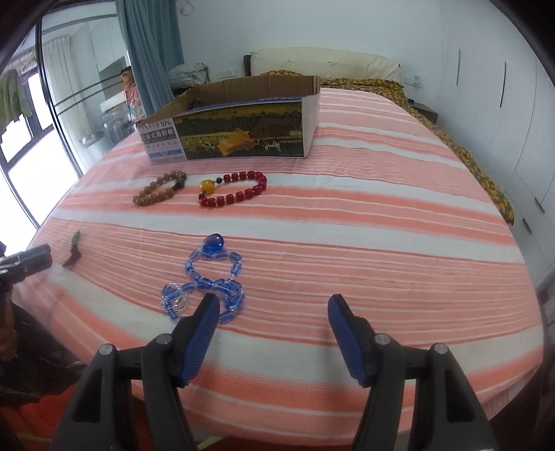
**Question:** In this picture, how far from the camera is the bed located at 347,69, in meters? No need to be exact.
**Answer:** The camera is 1.62 meters from the bed located at 347,69.

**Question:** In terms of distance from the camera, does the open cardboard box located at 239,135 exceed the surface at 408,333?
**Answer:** yep

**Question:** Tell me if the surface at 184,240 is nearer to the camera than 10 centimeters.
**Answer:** nope

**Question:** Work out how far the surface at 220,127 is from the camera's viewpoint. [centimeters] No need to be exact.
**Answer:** Approximately 26 centimeters.

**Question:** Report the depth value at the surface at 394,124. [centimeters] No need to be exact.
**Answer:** The surface at 394,124 sits about 36 centimeters away.

